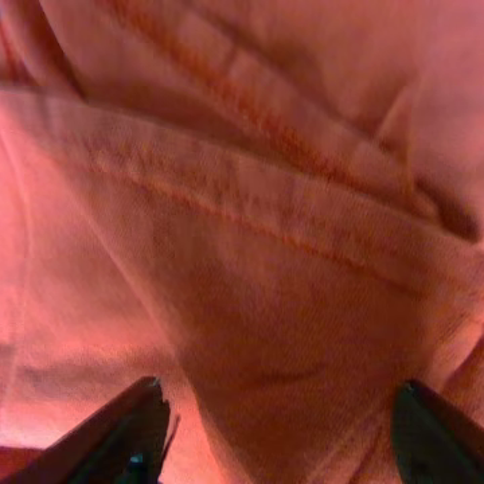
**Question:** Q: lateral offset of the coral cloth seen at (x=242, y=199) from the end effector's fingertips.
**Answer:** 0.4 in left

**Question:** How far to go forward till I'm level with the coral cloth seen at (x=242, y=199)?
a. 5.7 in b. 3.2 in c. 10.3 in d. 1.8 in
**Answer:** d

